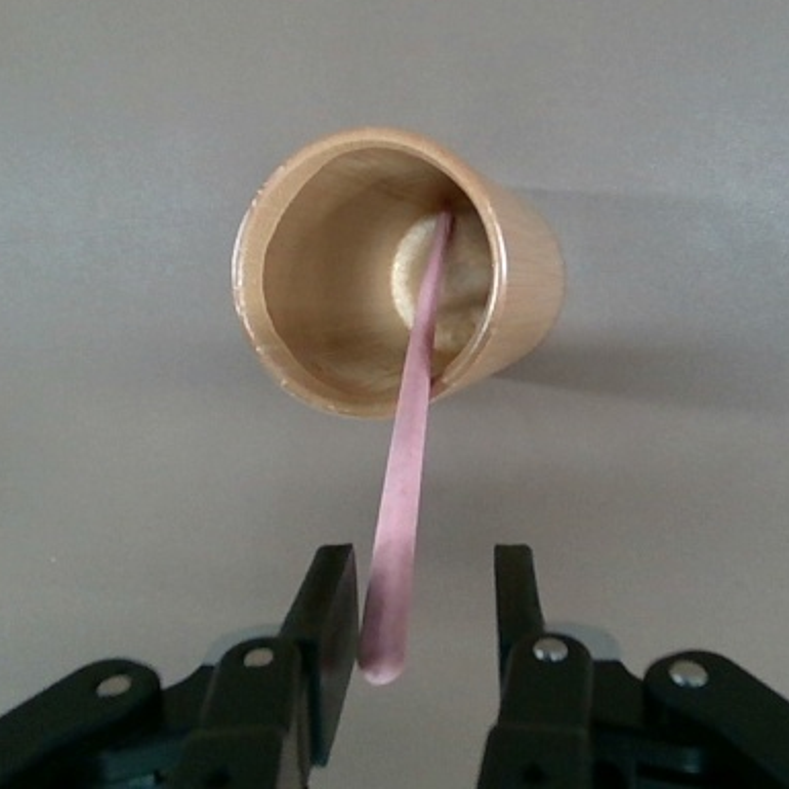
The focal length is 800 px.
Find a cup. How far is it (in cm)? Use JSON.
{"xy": [388, 300], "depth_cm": 35.3}
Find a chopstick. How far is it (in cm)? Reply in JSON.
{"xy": [400, 460], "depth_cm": 19.7}
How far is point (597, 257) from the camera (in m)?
0.333
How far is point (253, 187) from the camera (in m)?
0.370
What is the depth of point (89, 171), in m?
0.390
